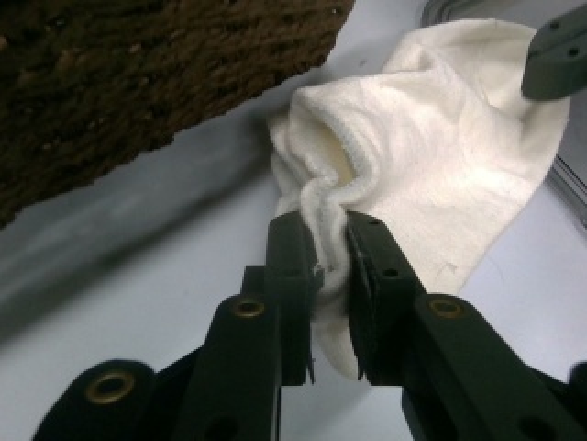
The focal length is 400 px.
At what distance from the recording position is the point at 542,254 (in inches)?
6.72

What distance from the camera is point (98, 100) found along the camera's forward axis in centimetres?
10.0

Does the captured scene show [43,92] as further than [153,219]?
No

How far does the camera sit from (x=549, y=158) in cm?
14.8

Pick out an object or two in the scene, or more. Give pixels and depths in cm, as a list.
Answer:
- bunched cuff (327,214): 9.6 cm

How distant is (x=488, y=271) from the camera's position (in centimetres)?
16.0

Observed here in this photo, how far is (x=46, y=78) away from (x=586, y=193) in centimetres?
21.9

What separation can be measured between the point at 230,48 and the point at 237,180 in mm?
44

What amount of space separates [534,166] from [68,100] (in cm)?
15.1

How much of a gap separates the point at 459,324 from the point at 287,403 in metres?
0.07

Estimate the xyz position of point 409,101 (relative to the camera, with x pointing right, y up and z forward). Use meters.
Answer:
(0.035, 0.036, 0.121)

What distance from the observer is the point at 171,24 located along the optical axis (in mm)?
97

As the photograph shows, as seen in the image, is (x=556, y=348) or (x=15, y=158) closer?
(x=15, y=158)

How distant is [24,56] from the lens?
0.252 ft

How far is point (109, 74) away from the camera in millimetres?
97

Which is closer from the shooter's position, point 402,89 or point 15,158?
point 15,158

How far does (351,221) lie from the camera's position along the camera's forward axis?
0.306 ft

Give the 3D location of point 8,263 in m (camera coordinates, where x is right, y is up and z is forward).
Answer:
(-0.082, -0.012, 0.111)
